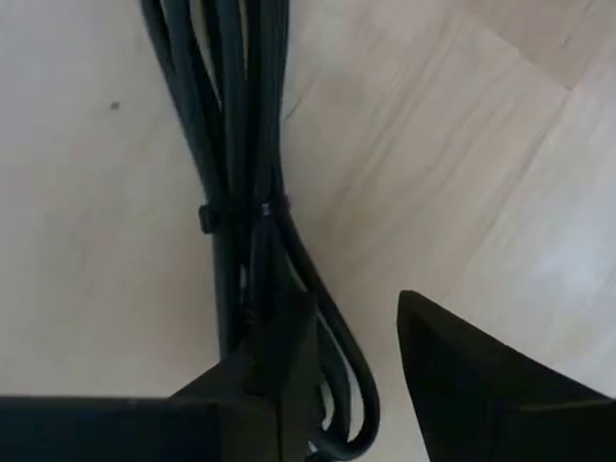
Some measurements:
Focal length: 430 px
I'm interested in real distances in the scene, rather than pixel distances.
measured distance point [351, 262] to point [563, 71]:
0.070m.
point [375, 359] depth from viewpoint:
0.119m.
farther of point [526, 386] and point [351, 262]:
Point [351, 262].
